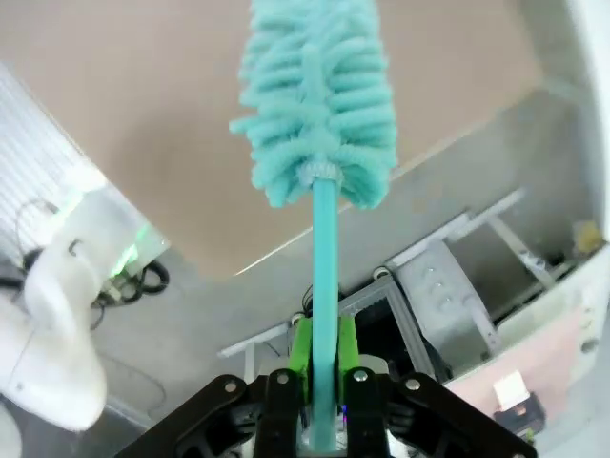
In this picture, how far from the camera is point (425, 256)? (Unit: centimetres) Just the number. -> 158.2
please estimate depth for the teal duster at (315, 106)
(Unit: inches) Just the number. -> 4.9
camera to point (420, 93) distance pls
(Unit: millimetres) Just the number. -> 386
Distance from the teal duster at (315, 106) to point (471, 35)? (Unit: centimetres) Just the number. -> 36.5
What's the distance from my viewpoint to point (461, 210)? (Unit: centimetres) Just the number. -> 154.9
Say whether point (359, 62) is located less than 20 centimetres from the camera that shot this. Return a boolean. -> true
